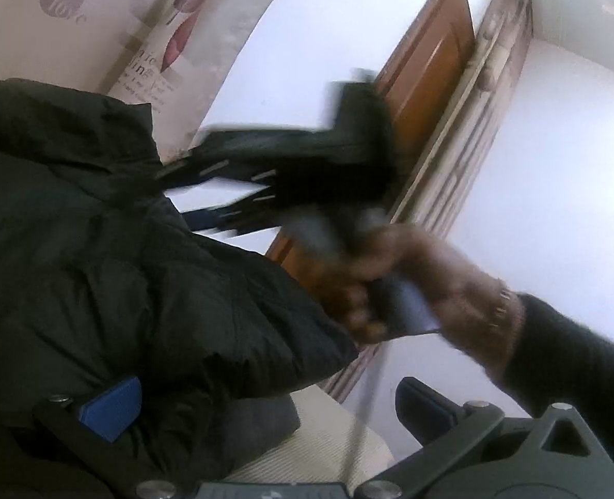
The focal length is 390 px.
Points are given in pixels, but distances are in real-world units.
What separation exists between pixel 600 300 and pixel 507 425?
205.4 centimetres

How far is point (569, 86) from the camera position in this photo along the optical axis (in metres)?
1.745

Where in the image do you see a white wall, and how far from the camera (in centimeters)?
[585, 174], 164.6 centimeters

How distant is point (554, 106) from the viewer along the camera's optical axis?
5.786 feet

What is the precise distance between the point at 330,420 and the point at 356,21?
39.06 inches

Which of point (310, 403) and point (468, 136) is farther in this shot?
point (468, 136)

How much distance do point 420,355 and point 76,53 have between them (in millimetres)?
1728

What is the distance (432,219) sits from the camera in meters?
1.653

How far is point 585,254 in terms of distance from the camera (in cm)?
159.0

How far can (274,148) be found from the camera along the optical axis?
0.182m

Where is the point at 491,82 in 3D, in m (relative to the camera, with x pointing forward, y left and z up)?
(1.524, -0.872, 0.789)

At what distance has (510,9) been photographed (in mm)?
1538

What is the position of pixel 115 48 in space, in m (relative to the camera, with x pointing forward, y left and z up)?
(0.516, 0.304, 0.344)

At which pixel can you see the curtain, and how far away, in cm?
(16, 4), 34.0 cm

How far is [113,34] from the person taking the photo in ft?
1.637

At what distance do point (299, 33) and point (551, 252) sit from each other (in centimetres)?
160.0

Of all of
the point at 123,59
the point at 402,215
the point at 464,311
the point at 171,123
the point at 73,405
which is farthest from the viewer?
the point at 402,215

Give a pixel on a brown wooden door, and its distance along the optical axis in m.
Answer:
[435, 61], 1.346 m

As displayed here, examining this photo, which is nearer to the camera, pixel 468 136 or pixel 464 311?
pixel 464 311

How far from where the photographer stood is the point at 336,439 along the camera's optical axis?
47.4cm
